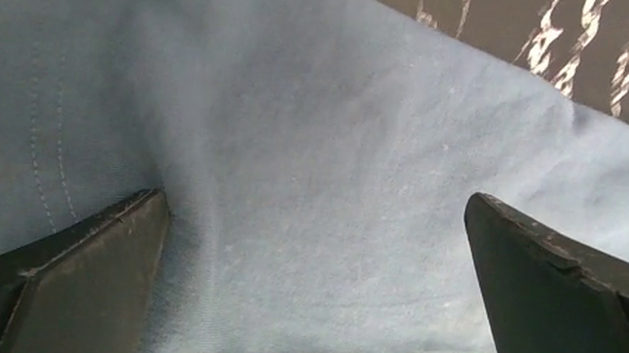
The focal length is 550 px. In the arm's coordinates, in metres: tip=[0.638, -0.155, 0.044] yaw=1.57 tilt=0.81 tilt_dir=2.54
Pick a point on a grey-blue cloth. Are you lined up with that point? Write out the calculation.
Grey-blue cloth: pixel (130, 51)
Spot straight below the gripper: (278, 183)
Error right in the picture ≈ -0.041 m
Error up in the picture ≈ 0.041 m
Picture right, in the arm's axes = (cos(yaw), sin(yaw)) = (cos(1.57), sin(1.57)) = (0.001, 1.000)
Picture up, in the arm's axes = (-sin(yaw), cos(yaw)) = (-1.000, 0.001)
Move = error right × picture right + error up × picture up = -0.041 × (0.001, 1.000) + 0.041 × (-1.000, 0.001) = (-0.041, -0.041) m
New position = tip + move = (0.638, -0.155) + (-0.041, -0.041) = (0.597, -0.196) m
Length of the move = √((-0.041)² + (-0.041)²) = 0.058 m
Lined up (within 0.02 m)? 0.058 ≥ 0.02, so no
